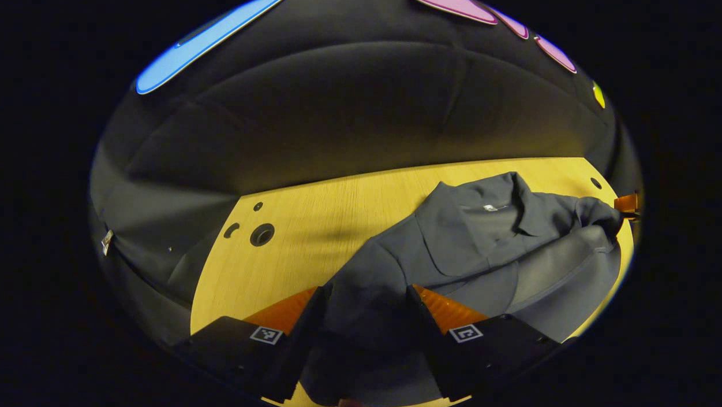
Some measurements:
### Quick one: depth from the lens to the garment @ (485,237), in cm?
20.2 centimeters

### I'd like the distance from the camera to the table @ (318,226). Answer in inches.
11.1 inches

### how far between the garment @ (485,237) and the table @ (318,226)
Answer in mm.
246 millimeters

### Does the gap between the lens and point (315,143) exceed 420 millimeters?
Nope

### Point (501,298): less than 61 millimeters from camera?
Nope

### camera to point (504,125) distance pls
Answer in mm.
213 millimeters

